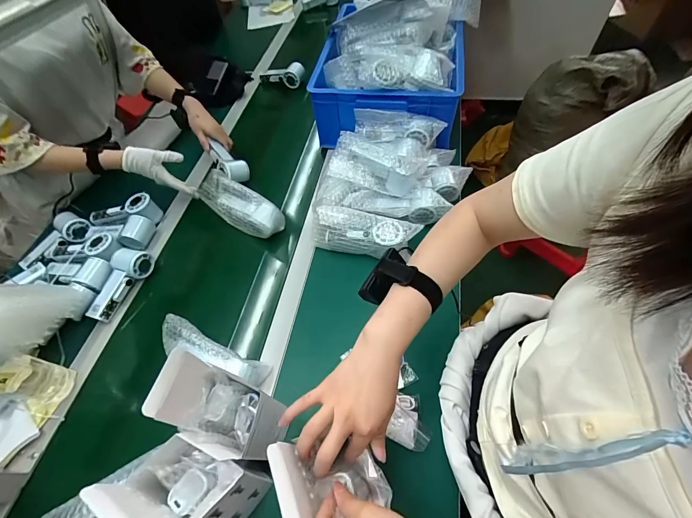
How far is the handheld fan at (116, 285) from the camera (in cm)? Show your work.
Endpoints: (141, 250), (102, 322)
Real span: about 16.3 cm
Span in pixels = sqrt((141 - 102)^2 + (322 - 250)^2) = 82 px
Focal length: about 330 px
Depth = focal length * real span / span in pixels = 330 * 16.3 / 82 = 65.6 cm
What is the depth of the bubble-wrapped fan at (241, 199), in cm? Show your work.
Endpoints: (201, 183), (281, 231)
Real span: about 20.7 cm
Span in pixels = sqrt((281 - 201)^2 + (231 - 183)^2) = 93 px
Depth = focal length * real span / span in pixels = 330 * 20.7 / 93 = 73.5 cm
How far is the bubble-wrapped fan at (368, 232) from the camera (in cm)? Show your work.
Endpoints: (314, 211), (419, 232)
Real span: about 21.6 cm
Span in pixels = sqrt((419 - 314)^2 + (232 - 211)^2) = 107 px
Depth = focal length * real span / span in pixels = 330 * 21.6 / 107 = 66.6 cm
